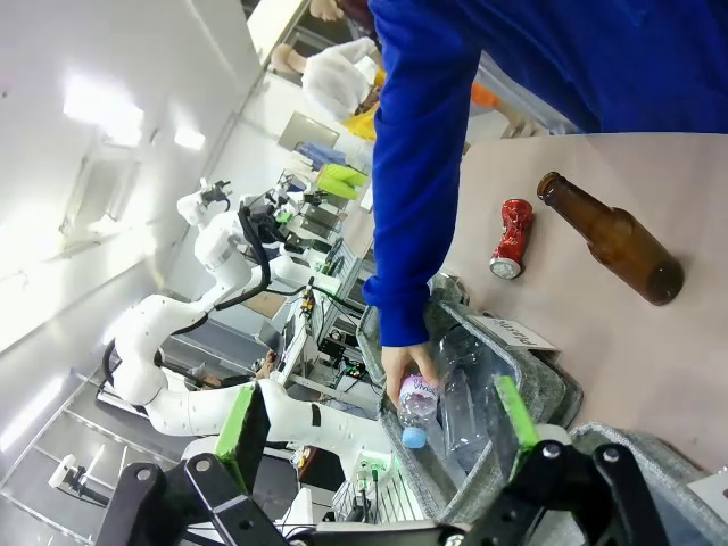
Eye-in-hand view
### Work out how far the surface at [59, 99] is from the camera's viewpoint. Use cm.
~185.9 centimetres

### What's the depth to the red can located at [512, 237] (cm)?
~61.7 centimetres

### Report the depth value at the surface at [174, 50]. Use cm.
~290.6 centimetres

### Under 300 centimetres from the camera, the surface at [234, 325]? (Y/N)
N

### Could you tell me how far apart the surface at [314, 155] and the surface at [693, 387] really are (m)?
~5.933 metres

